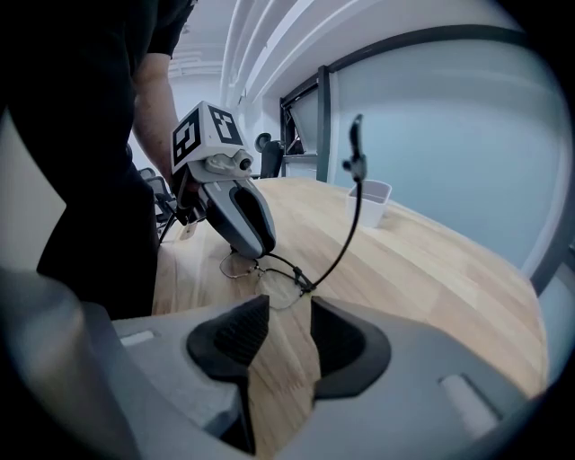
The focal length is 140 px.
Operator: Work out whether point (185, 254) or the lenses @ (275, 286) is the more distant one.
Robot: point (185, 254)
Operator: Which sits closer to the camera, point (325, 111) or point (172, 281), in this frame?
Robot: point (172, 281)
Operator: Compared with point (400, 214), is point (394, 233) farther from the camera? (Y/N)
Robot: N
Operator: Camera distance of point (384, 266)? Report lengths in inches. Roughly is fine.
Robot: 7
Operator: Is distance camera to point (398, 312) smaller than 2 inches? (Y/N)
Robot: N
